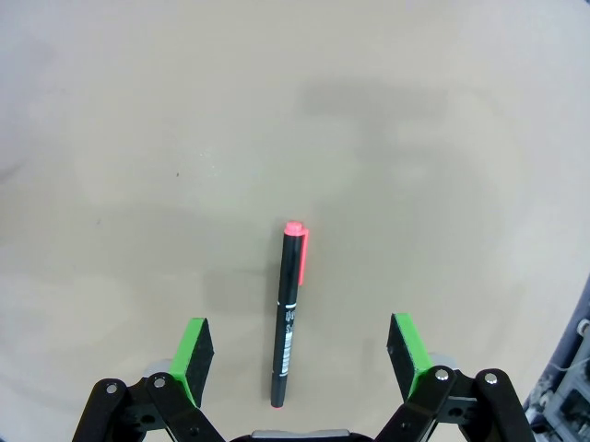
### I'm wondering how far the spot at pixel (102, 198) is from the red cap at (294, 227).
Roughly 117 mm in a straight line.

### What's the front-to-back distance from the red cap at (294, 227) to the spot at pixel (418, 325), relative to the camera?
28 mm more distance.

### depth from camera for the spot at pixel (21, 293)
It's 195 mm away.

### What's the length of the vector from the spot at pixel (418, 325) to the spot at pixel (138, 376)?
~205 mm

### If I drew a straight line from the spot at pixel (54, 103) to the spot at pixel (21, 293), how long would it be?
I get 147 mm.

